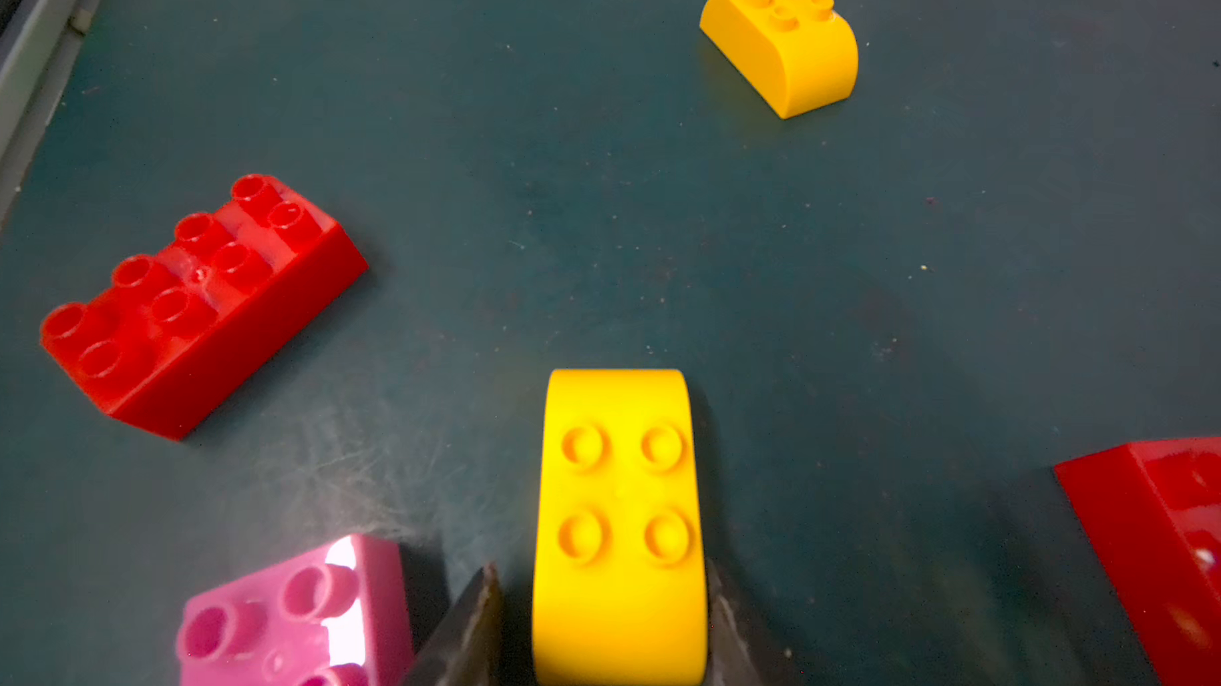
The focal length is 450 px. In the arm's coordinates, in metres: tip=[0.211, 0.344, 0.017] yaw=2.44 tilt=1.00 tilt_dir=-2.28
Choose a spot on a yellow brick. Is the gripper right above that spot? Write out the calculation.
Yellow brick: pixel (618, 486)
Where the gripper would land: (591, 595)
Gap right in the image ~ 0.005 m
Gap up in the image ~ 0.017 m
Image right, in the arm's axes = (cos(yaw), sin(yaw)) = (cos(2.44), sin(2.44)) = (-0.764, 0.645)
Image up, in the arm's axes = (-sin(yaw), cos(yaw)) = (-0.645, -0.764)
Move = gap right * image right + gap up * image up = 0.005 * (-0.764, 0.645) + 0.017 * (-0.645, -0.764) = (-0.015, -0.010) m
Goal = tip + move = (0.211, 0.344) + (-0.015, -0.010) = (0.196, 0.334) m
Distance to move = sqrt((-0.015)**2 + (-0.010)**2) = 0.018 m
Lined up (within 0.02 m)? 0.018 < 0.02, so yes
